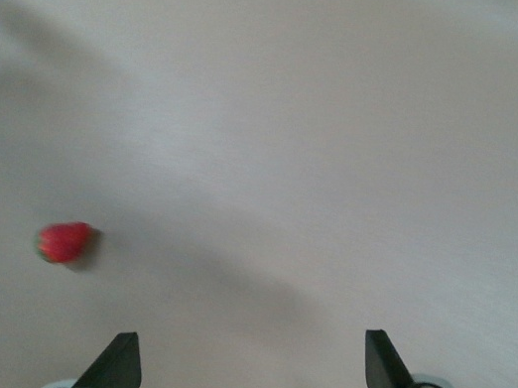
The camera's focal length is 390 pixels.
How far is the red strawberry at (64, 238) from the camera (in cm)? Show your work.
Actual size ≈ 3.0 cm
Edge pixels: (64, 223), (64, 262)
Size in pixels = 262 − 223 = 39 px
Distance = focal length × actual size ÷ size in pixels = 390 × 3.0 ÷ 39 = 30.0 cm
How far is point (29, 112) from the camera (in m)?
0.337
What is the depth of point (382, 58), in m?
0.306
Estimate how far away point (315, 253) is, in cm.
28.3
